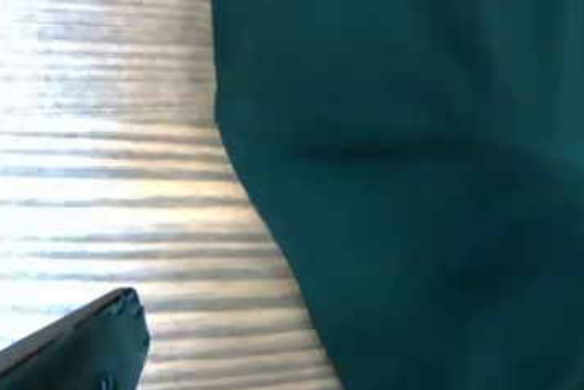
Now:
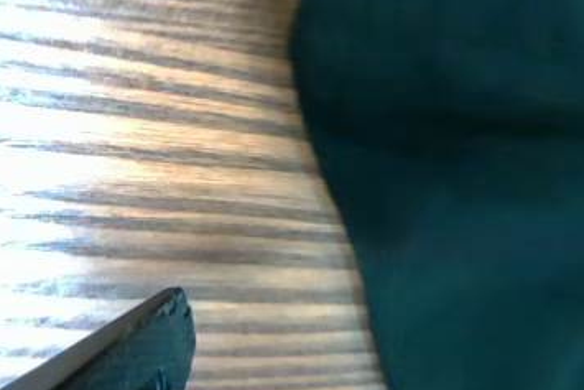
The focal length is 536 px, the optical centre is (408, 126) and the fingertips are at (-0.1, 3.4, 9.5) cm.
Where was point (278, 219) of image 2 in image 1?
[230, 242]
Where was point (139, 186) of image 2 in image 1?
[123, 226]
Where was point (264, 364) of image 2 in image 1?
[234, 364]
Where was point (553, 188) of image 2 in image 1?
[441, 200]
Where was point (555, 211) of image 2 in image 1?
[448, 218]
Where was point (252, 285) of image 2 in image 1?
[217, 296]
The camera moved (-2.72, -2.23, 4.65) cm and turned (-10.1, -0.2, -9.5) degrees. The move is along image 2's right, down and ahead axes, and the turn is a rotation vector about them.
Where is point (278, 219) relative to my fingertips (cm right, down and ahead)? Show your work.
Same point in image 1: (230, 242)
Lens distortion: small
Corrected for the turn = (230, 242) rotated by (10.1, 0.2, 9.5) degrees = (226, 116)
Parallax in y = 116 − 219 = -103 px
Pixels from centre = 116 − 126 = -10 px
Depth = (focal length × move down − pixels from centre × move ahead) ÷ parallax = (536 × (-2.23) − (-10) × 4.65) ÷ (-103) = (-1195.28 − (-46.5)) ÷ (-103) = -1148.78 ÷ (-103) = 11.2 cm
Right of the camera = (x − centre x) × depth ÷ focal length = (278 − 408) × 11.2 ÷ 536 = -2.7 cm
Down from the camera = (y − centre y) × depth ÷ focal length = (219 − 126) × 11.2 ÷ 536 = 1.9 cm
Offset = (right, down, depth) − fingertips = (-2.7, 1.9, 11.2) − (-0.1, 3.4, 9.5) = (-2.6, -1.5, 1.7) cm
Between the fingers? no
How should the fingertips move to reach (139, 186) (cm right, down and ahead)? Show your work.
Same point in image 1: (123, 226)
Lens distortion: small
Corrected for the turn = (123, 226) rotated by (10.1, 0.2, 9.5) degrees = (123, 83)
Parallax in y = 83 − 186 = -103 px
Pixels from centre = 83 − 126 = -43 px
Depth = (focal length × move down − pixels from centre × move ahead) ÷ parallax = (536 × (-2.23) − (-43) × 4.65) ÷ (-103) = (-1195.28 − (-199.95)) ÷ (-103) = -995.33 ÷ (-103) = 9.7 cm
Right of the camera = (x − centre x) × depth ÷ focal length = (139 − 408) × 9.7 ÷ 536 = -4.9 cm
Down from the camera = (y − centre y) × depth ÷ focal length = (186 − 126) × 9.7 ÷ 536 = 1.1 cm
Offset = (right, down, depth) − fingertips = (-4.9, 1.1, 9.7) − (-0.1, 3.4, 9.5) = (-4.8, -2.3, 0.2) cm
Between the fingers? no
